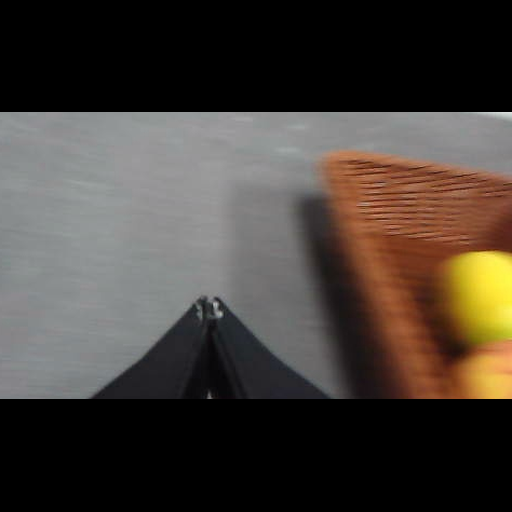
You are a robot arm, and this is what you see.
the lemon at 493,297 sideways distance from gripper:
right: 15.4 cm
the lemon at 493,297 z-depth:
26.8 cm
